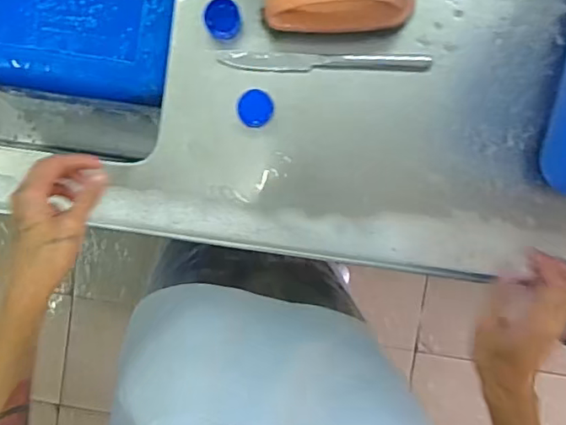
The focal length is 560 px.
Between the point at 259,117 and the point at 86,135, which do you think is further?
the point at 86,135

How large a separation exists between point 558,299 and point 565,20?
0.296m

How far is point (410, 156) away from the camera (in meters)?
0.629

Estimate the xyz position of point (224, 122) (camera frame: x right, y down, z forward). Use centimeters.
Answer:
(-6.6, -10.0, 62.8)

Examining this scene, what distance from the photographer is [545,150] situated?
609 millimetres

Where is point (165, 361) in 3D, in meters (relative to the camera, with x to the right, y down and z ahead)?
(-0.100, 0.126, 0.466)

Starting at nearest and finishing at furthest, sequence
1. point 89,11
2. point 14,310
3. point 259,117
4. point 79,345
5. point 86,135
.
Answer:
point 14,310 → point 259,117 → point 89,11 → point 86,135 → point 79,345

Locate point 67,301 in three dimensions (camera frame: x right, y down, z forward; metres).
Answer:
(-0.545, 0.224, 1.379)

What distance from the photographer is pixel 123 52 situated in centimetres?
73.9

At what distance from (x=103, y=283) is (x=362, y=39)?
1.008m

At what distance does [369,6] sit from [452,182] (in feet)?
0.673

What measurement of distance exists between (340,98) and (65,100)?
1.615 ft

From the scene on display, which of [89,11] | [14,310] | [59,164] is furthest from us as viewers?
[89,11]

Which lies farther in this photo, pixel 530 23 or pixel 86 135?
pixel 86 135

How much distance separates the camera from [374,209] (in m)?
0.634

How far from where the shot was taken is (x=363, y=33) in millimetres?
620

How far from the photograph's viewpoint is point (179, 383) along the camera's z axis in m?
0.431

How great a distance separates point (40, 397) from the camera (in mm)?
1384

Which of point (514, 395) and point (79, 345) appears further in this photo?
point (79, 345)

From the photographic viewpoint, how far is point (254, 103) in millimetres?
602

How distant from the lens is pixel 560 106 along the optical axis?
587 mm

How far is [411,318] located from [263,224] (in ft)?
2.887

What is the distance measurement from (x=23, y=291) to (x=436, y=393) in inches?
46.07
